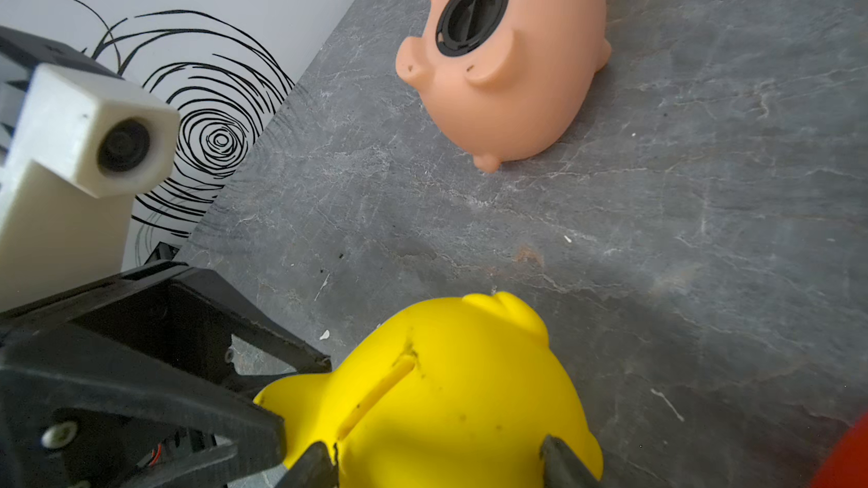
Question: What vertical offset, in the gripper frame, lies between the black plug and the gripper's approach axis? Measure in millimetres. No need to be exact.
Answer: 114 mm up

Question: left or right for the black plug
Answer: right

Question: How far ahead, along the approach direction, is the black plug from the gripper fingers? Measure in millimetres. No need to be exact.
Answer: 154 mm

